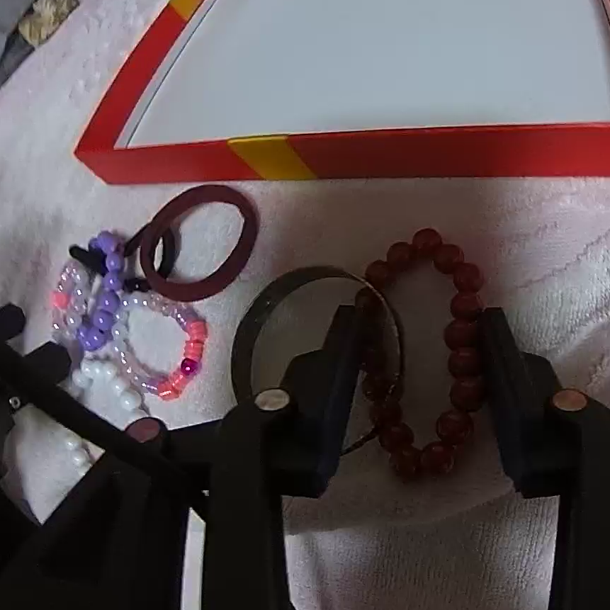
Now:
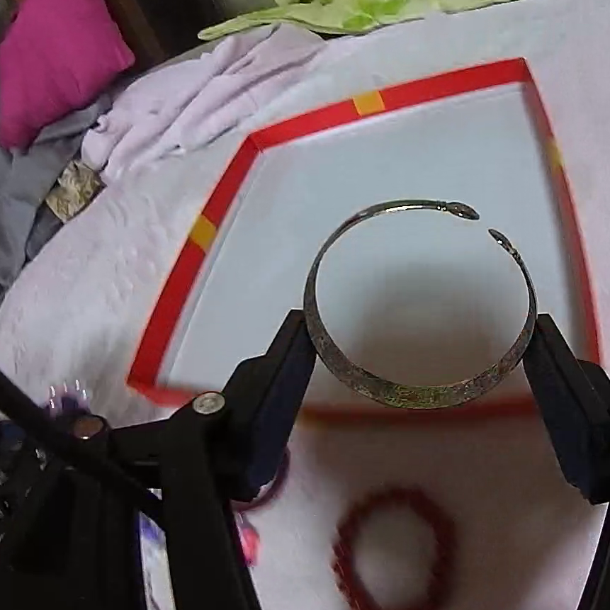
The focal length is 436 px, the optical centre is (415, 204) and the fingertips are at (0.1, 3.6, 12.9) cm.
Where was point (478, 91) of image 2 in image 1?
out of view
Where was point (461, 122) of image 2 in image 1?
out of view
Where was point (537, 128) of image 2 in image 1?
out of view
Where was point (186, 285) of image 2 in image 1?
[160, 52]
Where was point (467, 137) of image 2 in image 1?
out of view
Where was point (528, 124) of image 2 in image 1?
out of view
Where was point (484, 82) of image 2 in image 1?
out of view
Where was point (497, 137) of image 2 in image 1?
out of view
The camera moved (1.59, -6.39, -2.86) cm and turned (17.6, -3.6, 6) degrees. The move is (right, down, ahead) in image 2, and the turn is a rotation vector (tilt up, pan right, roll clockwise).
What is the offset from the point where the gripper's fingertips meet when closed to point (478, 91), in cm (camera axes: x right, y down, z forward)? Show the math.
In image 1: out of view, so can't triangulate
Depth ≈ 35.7 cm
Right of the camera ≈ 5.4 cm
Down from the camera ≈ -9.6 cm
Offset = (right, down, depth) - fingertips = (5.4, -9.6, 35.7) - (0.1, 3.6, 12.9) = (5.3, -13.2, 22.8) cm
Would the fingertips close on that exact spot? no
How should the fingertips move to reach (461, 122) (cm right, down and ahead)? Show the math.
In image 1: out of view, so can't triangulate
Depth ≈ 33.4 cm
Right of the camera = (x - centre x) × depth / focal length = (461 - 415) × 33.4 / 436 = 3.5 cm
Down from the camera = (y - centre y) × depth / focal length = (122 - 204) × 33.4 / 436 = -6.3 cm
Offset = (right, down, depth) - fingertips = (3.5, -6.3, 33.4) - (0.1, 3.6, 12.9) = (3.4, -9.9, 20.5) cm
Would the fingertips close on that exact spot? no
